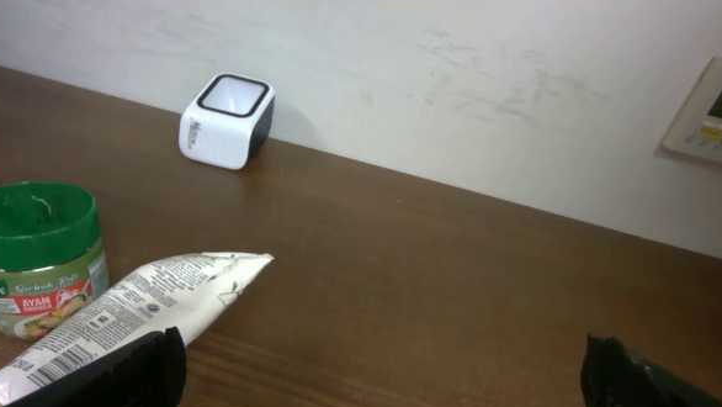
1. For a person standing where the camera is and facing the same way, which hand, right or left, is farther from the green round lid?
Right.
2. If the left half of the photo were blacked out, could you still see the green round lid?
No.
3. To bring the barcode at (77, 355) within the gripper's grasp, should the gripper travel toward the camera image's right side?
No.
4. If the wrist turned the camera away from the barcode, would it be turning left or right?
Right.
